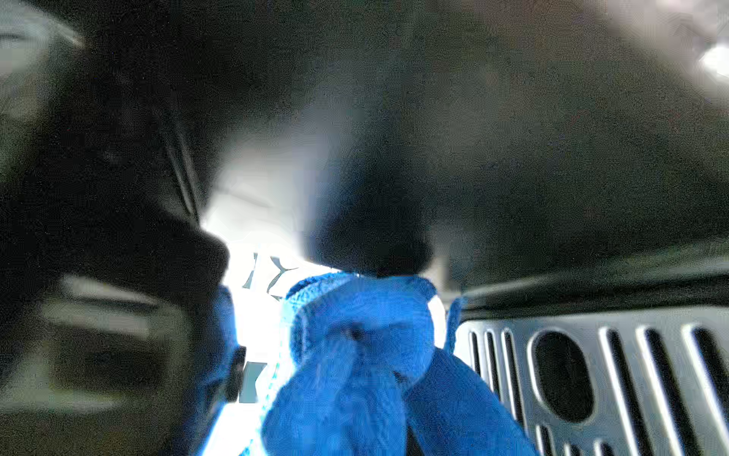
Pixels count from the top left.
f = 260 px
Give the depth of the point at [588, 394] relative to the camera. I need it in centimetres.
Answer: 9.4 cm from the camera.
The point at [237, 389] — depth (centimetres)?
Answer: The depth is 8.9 cm.
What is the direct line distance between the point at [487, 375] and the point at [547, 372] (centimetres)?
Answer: Straight line: 3.2 cm.
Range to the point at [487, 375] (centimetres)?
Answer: Roughly 13.5 cm.
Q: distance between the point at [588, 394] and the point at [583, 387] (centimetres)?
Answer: I get 0.2 cm.
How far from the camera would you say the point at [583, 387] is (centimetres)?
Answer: Close to 9.5 cm.
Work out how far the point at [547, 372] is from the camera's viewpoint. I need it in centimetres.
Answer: Estimated at 10.9 cm.
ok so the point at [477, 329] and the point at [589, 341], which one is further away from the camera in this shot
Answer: The point at [477, 329] is deeper.
